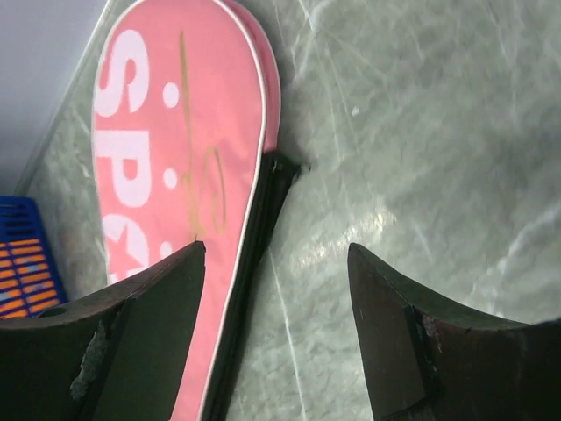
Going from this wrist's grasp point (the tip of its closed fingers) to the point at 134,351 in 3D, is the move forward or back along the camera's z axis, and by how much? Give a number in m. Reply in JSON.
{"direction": "back", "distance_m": 0.067}

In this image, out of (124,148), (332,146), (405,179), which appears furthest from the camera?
(124,148)

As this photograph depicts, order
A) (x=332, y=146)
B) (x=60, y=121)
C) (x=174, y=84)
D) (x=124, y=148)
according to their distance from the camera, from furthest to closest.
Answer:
(x=60, y=121), (x=124, y=148), (x=174, y=84), (x=332, y=146)

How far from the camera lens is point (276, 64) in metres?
0.258

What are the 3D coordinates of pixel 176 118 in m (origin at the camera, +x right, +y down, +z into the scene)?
(-0.094, -0.076, 0.291)

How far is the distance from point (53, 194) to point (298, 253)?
437 mm

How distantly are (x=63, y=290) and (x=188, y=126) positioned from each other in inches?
15.93

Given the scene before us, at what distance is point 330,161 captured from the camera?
0.243 meters

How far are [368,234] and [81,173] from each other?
1.320 ft

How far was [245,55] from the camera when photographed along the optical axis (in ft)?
0.787

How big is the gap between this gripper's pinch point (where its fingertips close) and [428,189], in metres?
0.112

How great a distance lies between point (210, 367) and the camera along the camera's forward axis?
29.9 cm

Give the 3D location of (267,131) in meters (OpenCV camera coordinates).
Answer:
(-0.014, -0.054, 0.241)

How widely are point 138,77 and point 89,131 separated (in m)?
0.162

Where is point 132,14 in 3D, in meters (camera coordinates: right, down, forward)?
(-0.139, -0.175, 0.306)

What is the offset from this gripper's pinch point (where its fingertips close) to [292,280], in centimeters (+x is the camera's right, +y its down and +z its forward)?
(0.9, 3.8, 12.5)

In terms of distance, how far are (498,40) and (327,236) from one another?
6.06 inches

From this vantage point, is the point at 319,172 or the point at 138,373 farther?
the point at 319,172

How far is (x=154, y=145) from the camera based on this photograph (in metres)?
0.313

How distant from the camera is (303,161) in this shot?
0.838 feet

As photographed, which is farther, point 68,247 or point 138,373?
point 68,247

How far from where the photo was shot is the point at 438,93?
7.79 inches

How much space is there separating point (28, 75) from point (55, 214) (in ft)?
0.656

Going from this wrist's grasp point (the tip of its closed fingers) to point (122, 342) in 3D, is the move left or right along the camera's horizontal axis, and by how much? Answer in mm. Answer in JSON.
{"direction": "left", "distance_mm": 32}

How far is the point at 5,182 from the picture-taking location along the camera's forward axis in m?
0.565

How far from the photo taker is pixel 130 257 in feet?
1.169
